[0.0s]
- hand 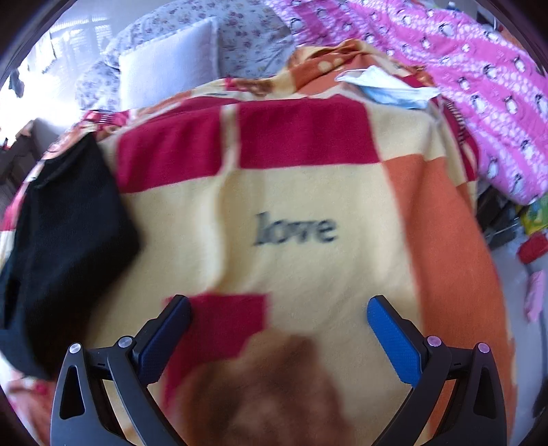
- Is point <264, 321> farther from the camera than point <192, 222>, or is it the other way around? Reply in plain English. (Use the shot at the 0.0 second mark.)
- Out of point <264, 321> and point <192, 222>, the one further from the camera is point <192, 222>.
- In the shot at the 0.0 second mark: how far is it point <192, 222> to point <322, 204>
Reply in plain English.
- distance from point <192, 222> to point <322, 204> is roughly 9.4 cm
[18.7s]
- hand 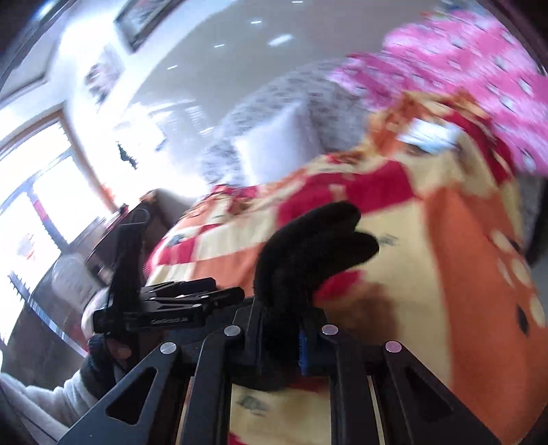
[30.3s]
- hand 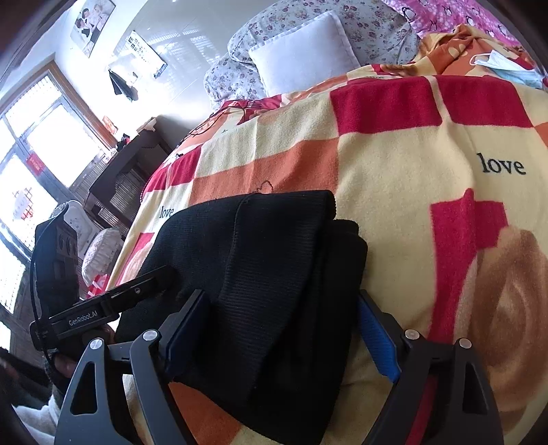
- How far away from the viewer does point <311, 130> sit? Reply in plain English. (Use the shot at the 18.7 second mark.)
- From the lens, point <311, 130> is about 80.9 cm away.
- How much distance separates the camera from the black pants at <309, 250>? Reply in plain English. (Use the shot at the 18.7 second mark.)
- The scene depth at the black pants at <309, 250> is 9.7 cm.
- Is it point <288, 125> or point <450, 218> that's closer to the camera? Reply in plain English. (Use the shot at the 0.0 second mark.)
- Of point <288, 125> and point <450, 218>, the lower depth value goes to point <450, 218>.
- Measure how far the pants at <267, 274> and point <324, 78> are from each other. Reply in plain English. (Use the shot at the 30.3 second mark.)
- Point <324, 78> lies at a distance from the pants at <267, 274> of about 67.6 cm.
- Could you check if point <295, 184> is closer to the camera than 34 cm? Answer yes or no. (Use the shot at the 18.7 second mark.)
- no
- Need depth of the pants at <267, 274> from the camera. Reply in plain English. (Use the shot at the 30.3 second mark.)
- From the lens, the pants at <267, 274> are about 10.4 cm away.
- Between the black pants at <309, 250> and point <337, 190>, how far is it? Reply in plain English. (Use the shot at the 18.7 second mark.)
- Measured in 3D, the distance from point <337, 190> to the black pants at <309, 250> is 26.6 cm.
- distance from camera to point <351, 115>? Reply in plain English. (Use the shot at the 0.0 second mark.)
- From the lens, point <351, 115> is about 15.7 cm away.
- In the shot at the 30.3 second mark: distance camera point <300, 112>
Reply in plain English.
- Measured from the camera, point <300, 112> is 22.2 cm away.
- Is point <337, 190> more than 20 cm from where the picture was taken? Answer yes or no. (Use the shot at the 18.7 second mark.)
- yes
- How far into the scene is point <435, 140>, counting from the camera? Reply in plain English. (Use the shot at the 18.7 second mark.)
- The distance between the lens and point <435, 140> is 27.3 cm.
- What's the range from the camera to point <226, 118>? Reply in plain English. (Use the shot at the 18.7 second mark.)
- Along the camera's viewing axis, point <226, 118> is 102.2 cm out.
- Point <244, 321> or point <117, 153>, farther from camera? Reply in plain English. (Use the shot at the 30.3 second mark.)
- Of point <244, 321> and point <117, 153>, the one with the larger depth is point <117, 153>.
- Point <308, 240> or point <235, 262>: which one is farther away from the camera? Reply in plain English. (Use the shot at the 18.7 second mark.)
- Of point <308, 240> and point <235, 262>, the one farther from the camera is point <235, 262>.
